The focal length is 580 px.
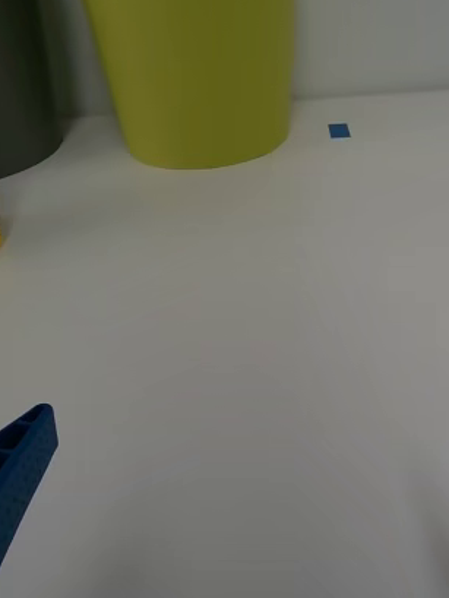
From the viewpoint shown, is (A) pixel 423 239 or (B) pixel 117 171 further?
(B) pixel 117 171

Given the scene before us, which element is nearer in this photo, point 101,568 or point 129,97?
point 101,568

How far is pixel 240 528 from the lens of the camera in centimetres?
22.4

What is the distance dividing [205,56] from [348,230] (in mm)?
177

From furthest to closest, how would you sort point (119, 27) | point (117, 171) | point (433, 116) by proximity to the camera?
point (433, 116)
point (117, 171)
point (119, 27)

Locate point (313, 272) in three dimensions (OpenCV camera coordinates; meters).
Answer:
(0.055, -0.017, 0.351)

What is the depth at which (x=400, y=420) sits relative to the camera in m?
0.255

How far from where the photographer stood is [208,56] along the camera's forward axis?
0.430 meters

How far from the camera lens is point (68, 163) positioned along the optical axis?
0.531 m

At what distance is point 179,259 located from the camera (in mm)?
379

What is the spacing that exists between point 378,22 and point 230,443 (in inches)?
19.69

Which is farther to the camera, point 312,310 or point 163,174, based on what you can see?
point 163,174

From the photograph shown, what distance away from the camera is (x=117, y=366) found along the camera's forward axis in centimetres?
30.3

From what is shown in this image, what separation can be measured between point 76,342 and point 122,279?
0.059m

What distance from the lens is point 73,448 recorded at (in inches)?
10.39

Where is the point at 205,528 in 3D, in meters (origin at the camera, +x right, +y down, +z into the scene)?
(-0.007, 0.086, 0.225)

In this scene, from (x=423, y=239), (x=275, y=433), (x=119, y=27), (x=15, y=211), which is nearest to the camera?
(x=275, y=433)

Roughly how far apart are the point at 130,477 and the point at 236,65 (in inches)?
12.78

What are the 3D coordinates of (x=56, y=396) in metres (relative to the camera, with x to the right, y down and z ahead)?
(-0.081, 0.047, 0.290)

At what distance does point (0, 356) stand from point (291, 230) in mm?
198

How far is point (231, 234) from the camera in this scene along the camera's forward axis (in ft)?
1.309

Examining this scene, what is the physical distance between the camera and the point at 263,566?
0.692ft

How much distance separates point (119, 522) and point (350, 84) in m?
0.532
